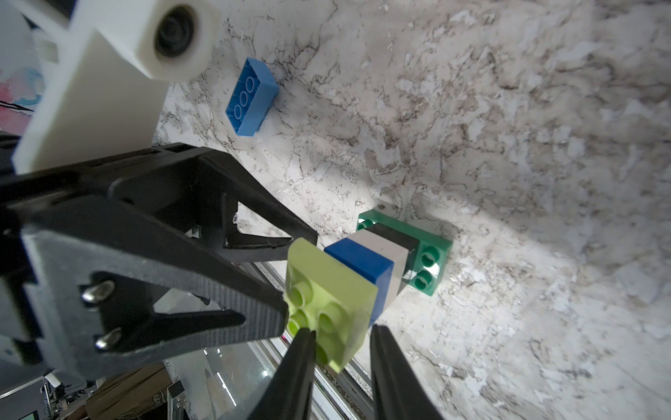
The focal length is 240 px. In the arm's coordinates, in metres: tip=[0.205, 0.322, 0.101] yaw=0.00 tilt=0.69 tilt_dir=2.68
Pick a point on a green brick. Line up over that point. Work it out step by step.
Green brick: at (329, 296)
Spot straight below the gripper: (338, 342)
Gap right in the picture ≈ -0.003 m
Gap up in the picture ≈ 0.019 m
Picture right, in the arm's axes = (cos(yaw), sin(yaw)) = (cos(0.00), sin(0.00)) = (1.000, 0.000)
Picture up, in the arm's axes = (-sin(yaw), cos(yaw)) = (0.000, 1.000)
Move = gap right × picture right + gap up × picture up = -0.003 × (1.000, 0.000) + 0.019 × (0.000, 1.000) = (-0.003, 0.019) m
Goal = tip + move = (0.205, 0.322) + (-0.003, 0.019) = (0.202, 0.341) m
Length of the move = √((-0.003)² + 0.019²) = 0.019 m
Already lined up (within 0.02 m)? 0.019 < 0.02, so yes
